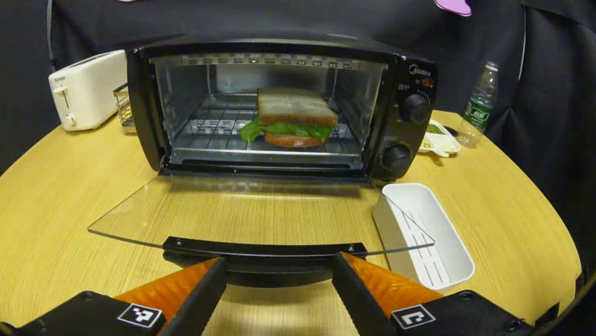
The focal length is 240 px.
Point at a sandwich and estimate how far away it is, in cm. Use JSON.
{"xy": [296, 120], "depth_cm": 28.9}
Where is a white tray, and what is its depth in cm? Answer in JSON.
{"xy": [414, 223], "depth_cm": 24.3}
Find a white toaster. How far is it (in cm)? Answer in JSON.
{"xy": [85, 83], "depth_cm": 34.0}
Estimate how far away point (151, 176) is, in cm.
30.5
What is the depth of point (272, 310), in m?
0.167
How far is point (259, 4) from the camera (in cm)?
51.1
